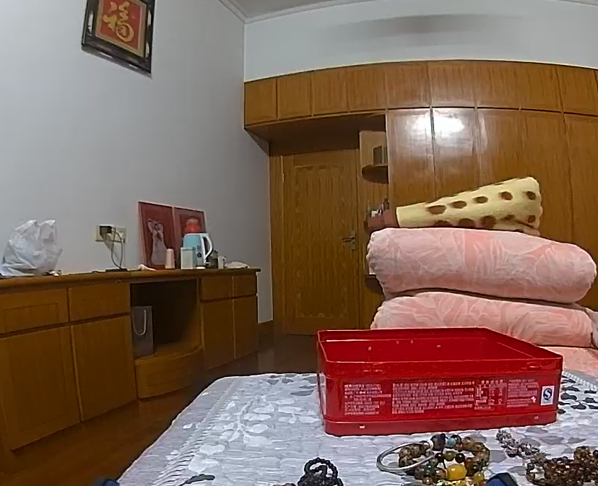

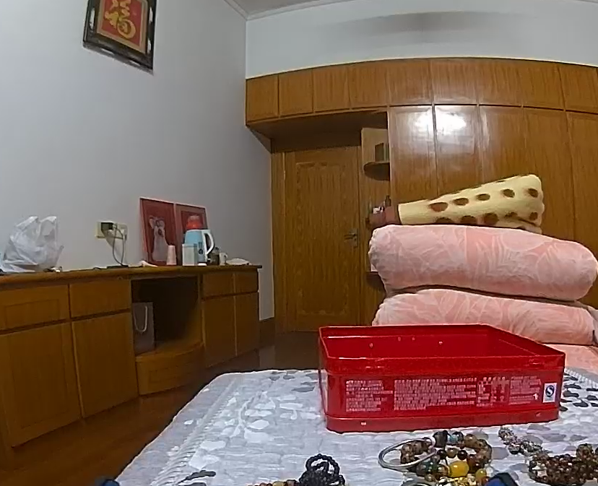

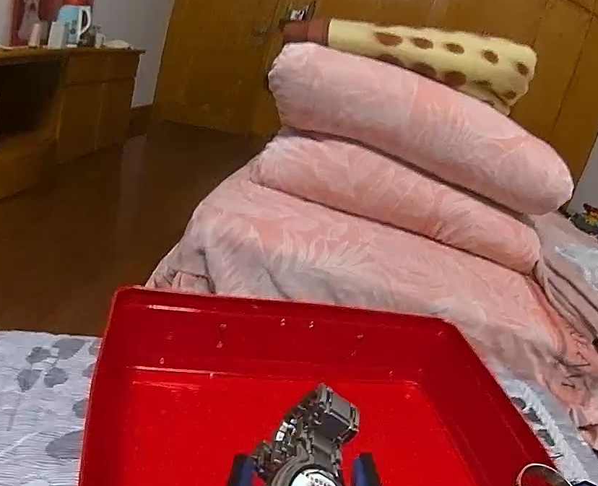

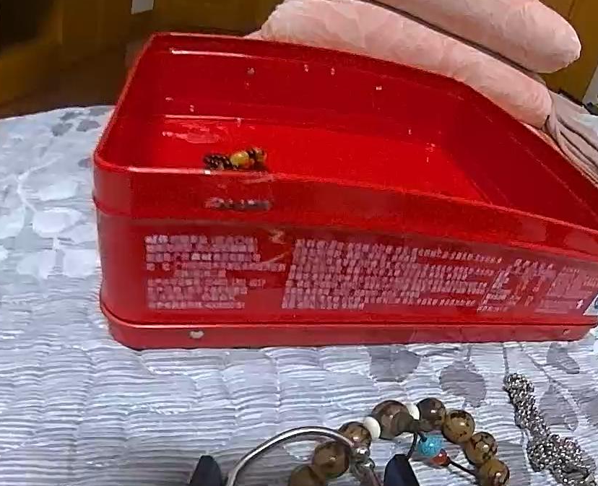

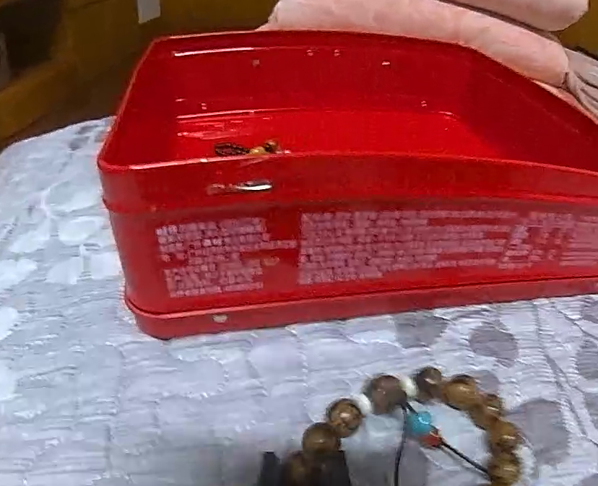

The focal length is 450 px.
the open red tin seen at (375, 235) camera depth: 0.14 metres
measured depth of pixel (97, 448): 0.12 metres
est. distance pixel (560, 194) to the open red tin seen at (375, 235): 0.07 metres
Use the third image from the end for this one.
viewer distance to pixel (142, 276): 1.32 metres
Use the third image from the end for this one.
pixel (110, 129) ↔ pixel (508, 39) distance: 2.70 metres
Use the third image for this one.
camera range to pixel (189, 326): 0.28 metres
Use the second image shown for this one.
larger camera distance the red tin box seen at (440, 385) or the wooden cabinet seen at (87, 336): the wooden cabinet
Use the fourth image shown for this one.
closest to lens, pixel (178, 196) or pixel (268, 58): pixel (178, 196)
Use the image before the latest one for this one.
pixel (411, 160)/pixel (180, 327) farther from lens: pixel (411, 160)
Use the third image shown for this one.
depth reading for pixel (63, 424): 0.22 metres
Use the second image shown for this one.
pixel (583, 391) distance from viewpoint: 0.46 metres
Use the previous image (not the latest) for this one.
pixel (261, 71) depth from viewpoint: 0.31 metres
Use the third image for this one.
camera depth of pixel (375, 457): 0.27 metres
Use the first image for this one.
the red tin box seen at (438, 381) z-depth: 0.37 metres
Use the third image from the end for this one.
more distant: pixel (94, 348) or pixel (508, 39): pixel (508, 39)
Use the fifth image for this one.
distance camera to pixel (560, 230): 0.16 metres
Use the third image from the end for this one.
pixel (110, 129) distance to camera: 2.36 metres
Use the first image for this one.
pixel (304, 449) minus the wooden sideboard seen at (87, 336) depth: -1.29 metres
